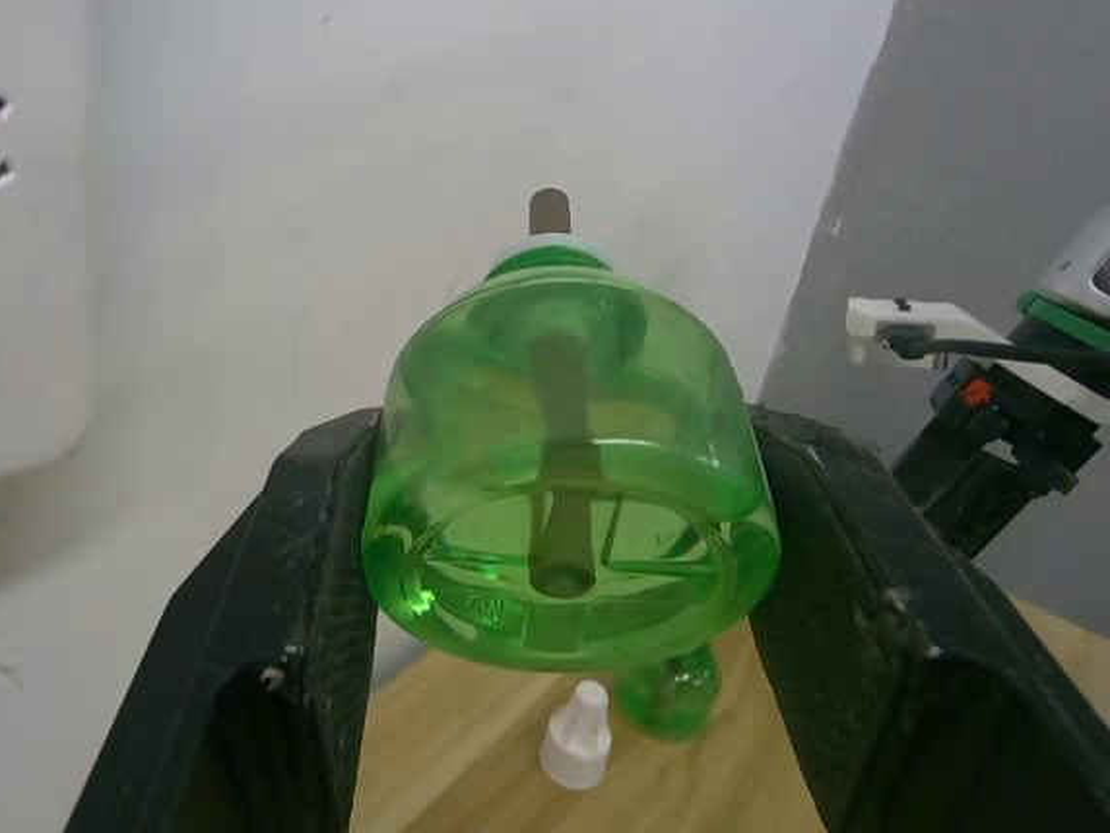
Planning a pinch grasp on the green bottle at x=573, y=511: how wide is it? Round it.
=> Close to 2 in.
